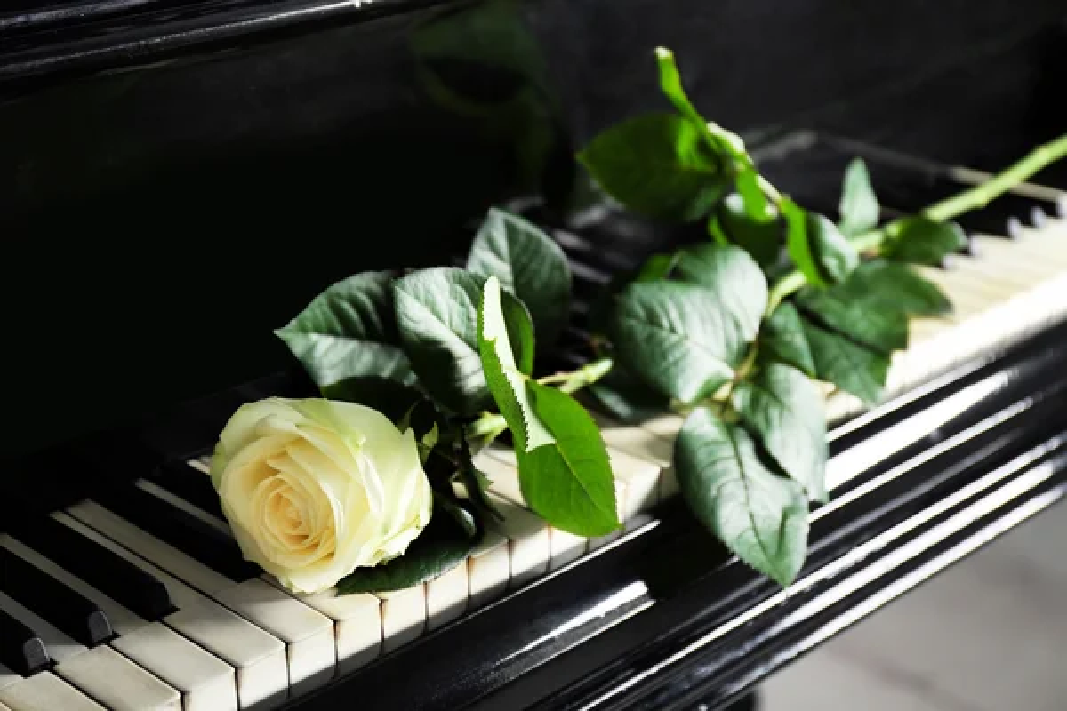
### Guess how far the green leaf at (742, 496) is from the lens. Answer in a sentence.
From the viewpoint of this photo, the green leaf at (742, 496) is 88.0 cm away.

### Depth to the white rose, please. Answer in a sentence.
From the lens, the white rose is about 78.1 cm away.

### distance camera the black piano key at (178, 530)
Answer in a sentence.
The camera is separated from the black piano key at (178, 530) by 84.5 cm.

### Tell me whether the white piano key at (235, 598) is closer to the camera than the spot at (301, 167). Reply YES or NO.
YES

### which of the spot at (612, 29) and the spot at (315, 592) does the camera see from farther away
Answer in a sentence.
Between the spot at (612, 29) and the spot at (315, 592), the object deeper in the scene is the spot at (612, 29).

